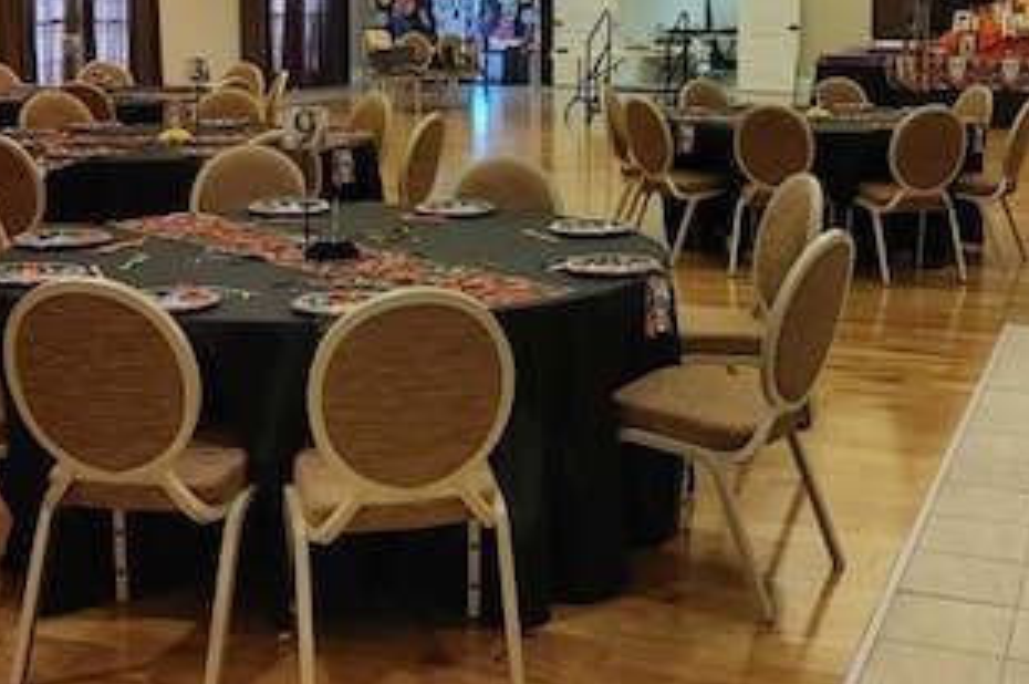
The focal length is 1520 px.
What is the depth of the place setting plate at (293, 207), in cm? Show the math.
Edges: (246, 208), (330, 207)
Real span ≈ 26.3 cm
Span in the image = √((330 - 246)² + (208 - 207)²) = 84 px
Depth = focal length × real span / span in the image = 1520 × 26.3 / 84 = 475.9 cm
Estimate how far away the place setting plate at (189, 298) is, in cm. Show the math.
Edges: (152, 301), (222, 296)
Real span ≈ 16.2 cm
Span in the image = √((222 - 152)² + (301 - 296)²) = 70 px
Depth = focal length × real span / span in the image = 1520 × 16.2 / 70 = 351.8 cm
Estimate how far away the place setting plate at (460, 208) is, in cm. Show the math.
Edges: (413, 209), (496, 209)
Real span ≈ 26.3 cm
Span in the image = 496 - 413 = 83 px
Depth = focal length × real span / span in the image = 1520 × 26.3 / 83 = 481.6 cm
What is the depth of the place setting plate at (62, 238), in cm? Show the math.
Edges: (11, 240), (113, 236)
Real span ≈ 28.6 cm
Span in the image = √((113 - 11)² + (240 - 236)²) = 102 px
Depth = focal length × real span / span in the image = 1520 × 28.6 / 102 = 426.2 cm
